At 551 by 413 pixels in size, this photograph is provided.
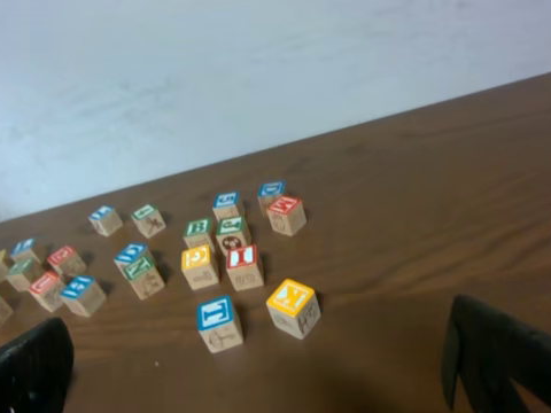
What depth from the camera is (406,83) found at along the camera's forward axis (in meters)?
0.58

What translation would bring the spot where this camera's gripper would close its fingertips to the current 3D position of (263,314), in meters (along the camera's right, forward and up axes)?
(-0.004, 0.242, -0.064)

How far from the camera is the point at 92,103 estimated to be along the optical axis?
1.829 ft

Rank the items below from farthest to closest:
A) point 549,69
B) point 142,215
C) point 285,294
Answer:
point 549,69 → point 142,215 → point 285,294

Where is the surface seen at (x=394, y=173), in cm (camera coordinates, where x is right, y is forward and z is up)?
(14.6, 47.2, 4.0)

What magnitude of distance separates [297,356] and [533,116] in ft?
1.46

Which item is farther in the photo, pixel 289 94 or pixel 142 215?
pixel 289 94

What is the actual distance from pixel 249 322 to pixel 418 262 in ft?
0.53

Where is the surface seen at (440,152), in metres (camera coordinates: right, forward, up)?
(0.207, 0.486, 0.069)

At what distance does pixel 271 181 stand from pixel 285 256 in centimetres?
16.2

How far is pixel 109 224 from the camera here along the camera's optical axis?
0.51 m

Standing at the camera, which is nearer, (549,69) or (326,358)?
(326,358)

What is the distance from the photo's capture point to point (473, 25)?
1.805ft

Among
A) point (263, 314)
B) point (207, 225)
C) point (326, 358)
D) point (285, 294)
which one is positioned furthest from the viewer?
point (207, 225)

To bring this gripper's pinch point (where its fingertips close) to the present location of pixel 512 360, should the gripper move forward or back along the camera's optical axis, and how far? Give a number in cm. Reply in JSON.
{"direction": "back", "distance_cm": 2.0}

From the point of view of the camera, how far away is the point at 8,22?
48.6 centimetres

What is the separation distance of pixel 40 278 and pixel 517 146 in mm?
582

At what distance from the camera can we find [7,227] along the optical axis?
0.63 meters

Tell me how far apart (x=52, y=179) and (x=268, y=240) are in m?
0.44

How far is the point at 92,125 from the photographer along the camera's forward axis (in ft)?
1.89

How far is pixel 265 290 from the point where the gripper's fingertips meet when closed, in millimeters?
270

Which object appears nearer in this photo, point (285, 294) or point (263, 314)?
point (285, 294)

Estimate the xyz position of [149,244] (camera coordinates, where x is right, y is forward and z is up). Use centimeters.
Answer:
(-16.3, 47.2, -5.0)

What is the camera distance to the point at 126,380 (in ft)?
1.02

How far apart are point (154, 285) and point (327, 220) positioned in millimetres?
204

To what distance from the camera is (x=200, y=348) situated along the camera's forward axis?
0.32 meters

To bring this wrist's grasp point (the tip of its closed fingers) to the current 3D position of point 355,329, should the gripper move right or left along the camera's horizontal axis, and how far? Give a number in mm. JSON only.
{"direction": "right", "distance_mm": 71}
